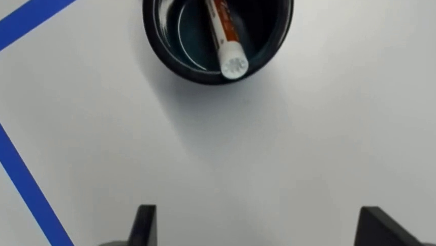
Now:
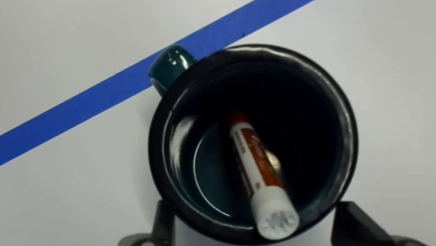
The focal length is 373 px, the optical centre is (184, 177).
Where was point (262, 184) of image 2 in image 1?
[225, 40]
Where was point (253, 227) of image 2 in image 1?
[219, 72]
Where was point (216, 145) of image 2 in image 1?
[197, 13]
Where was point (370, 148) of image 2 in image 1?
[320, 8]
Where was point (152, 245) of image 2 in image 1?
on the gripper
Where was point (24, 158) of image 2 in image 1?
[39, 30]
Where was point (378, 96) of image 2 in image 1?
out of view
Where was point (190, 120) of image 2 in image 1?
out of view
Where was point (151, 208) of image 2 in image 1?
[147, 68]
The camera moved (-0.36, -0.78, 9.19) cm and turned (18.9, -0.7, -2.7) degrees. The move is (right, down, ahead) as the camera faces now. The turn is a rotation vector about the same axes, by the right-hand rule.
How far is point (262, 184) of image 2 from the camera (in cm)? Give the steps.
In image 1: (225, 40)
Lens distortion: small
Without the rotation = (225, 40) rotated by (-18.9, 0.7, 2.7) degrees = (230, 171)
Disparity in x = 230 - 262 = -32 px
Pixels from centre = 230 - 184 = 46 px
Depth = (focal length * move right - pixels from centre * move ahead) / disparity = (373 * (-0.36) - 46 * 9.19) / (-32) = (-134.28 - 422.74) / (-32) = -557.02 / (-32) = 17.4 cm
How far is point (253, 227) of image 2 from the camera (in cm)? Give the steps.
In image 1: (219, 72)
Lens distortion: small
Without the rotation = (219, 72) rotated by (-18.9, 0.7, 2.7) degrees = (224, 199)
Disparity in x = 224 - 253 = -29 px
Pixels from centre = 224 - 184 = 40 px
Depth = (focal length * move right - pixels from centre * move ahead) / disparity = (373 * (-0.36) - 40 * 9.19) / (-29) = (-134.28 - 367.6) / (-29) = -501.88 / (-29) = 17.3 cm
